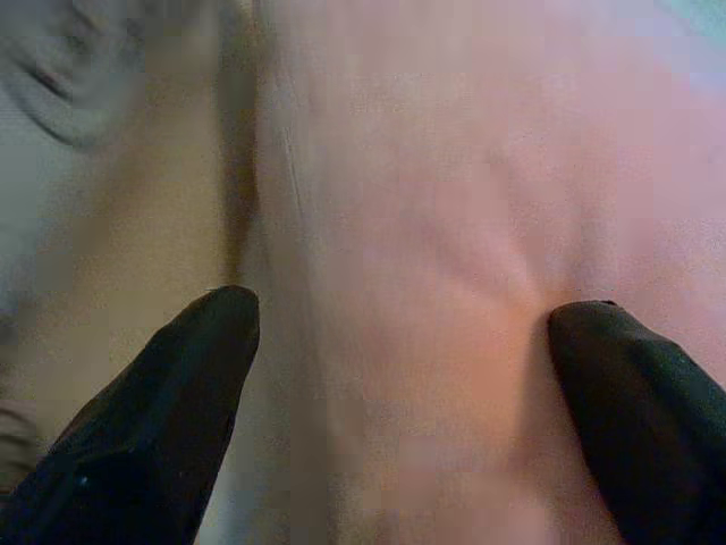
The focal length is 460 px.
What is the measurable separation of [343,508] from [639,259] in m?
0.086

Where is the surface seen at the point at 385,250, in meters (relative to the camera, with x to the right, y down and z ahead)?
(0.005, -0.006, 0.117)

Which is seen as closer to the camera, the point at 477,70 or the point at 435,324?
the point at 435,324

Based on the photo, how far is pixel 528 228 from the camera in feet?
0.347

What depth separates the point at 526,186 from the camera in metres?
0.108

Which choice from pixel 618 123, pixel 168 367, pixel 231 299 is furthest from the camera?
pixel 618 123

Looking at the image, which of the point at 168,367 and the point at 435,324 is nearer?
the point at 168,367

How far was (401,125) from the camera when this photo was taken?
12.6 cm

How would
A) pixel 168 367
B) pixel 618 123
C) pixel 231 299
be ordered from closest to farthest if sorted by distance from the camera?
pixel 168 367, pixel 231 299, pixel 618 123

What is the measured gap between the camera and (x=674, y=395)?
0.066 m

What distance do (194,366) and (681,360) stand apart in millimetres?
86

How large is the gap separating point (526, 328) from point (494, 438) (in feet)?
0.078

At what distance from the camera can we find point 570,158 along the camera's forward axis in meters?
0.111

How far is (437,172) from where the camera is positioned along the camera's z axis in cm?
11.0

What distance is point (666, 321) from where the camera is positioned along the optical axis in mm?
108

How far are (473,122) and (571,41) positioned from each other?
4.3 centimetres

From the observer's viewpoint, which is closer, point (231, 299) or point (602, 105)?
point (231, 299)

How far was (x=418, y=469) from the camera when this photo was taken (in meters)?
0.091

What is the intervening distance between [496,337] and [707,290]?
0.179 ft

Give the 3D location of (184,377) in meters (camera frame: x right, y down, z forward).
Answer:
(-0.028, 0.016, 0.073)

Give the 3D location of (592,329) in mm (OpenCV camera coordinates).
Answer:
(43, 10, 88)

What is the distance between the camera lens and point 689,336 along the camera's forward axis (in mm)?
104

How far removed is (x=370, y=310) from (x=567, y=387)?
0.045 metres
